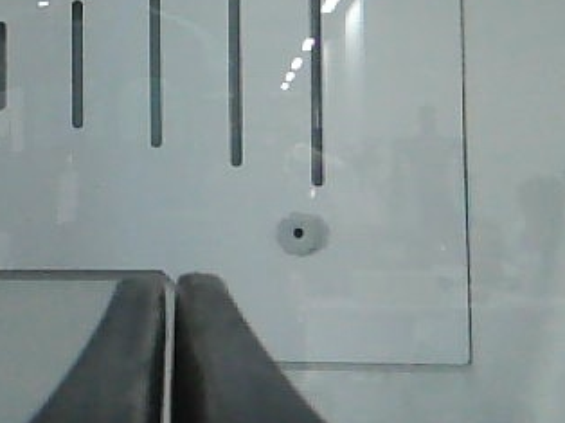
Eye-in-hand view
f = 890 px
the spot at (139, 413) observed depth = 0.09m
range to the spot at (549, 78) = 0.89m
the spot at (6, 301) depth (from camera) = 1.10m
the spot at (45, 62) z-depth = 1.07m
the spot at (510, 339) camera depth = 1.01m
depth to the spot at (328, 58) = 1.09m
